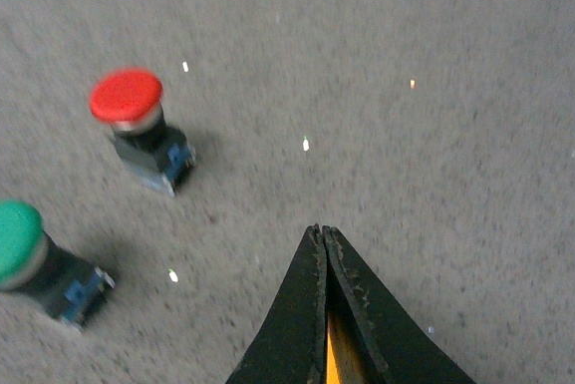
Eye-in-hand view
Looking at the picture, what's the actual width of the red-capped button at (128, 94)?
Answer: Close to 3.7 centimetres.
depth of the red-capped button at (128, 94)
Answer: Roughly 20.4 centimetres from the viewpoint.
